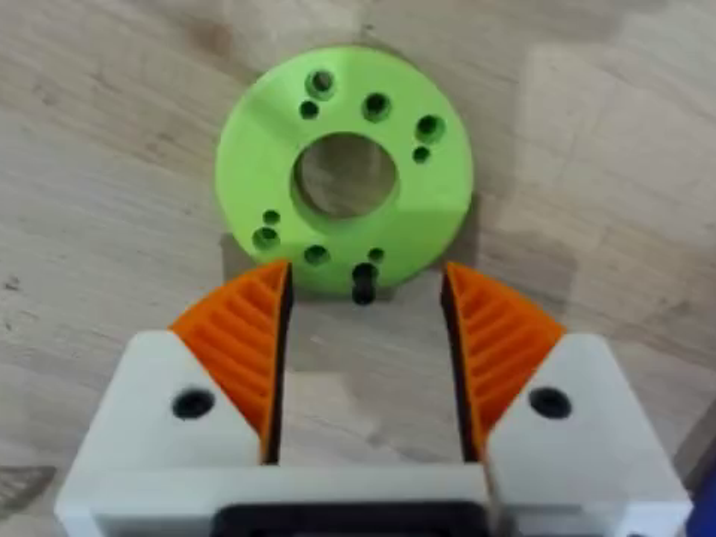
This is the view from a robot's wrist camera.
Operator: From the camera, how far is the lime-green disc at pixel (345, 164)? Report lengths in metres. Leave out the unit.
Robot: 0.202
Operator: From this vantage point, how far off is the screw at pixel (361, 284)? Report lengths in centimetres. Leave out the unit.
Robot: 19.6
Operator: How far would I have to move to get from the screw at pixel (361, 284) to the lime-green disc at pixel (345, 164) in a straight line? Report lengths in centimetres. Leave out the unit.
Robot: 4.5
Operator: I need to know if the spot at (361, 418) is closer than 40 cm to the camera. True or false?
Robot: True
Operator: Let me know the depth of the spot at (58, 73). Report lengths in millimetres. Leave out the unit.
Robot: 187
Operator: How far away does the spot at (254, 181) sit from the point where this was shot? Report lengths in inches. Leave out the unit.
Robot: 7.2
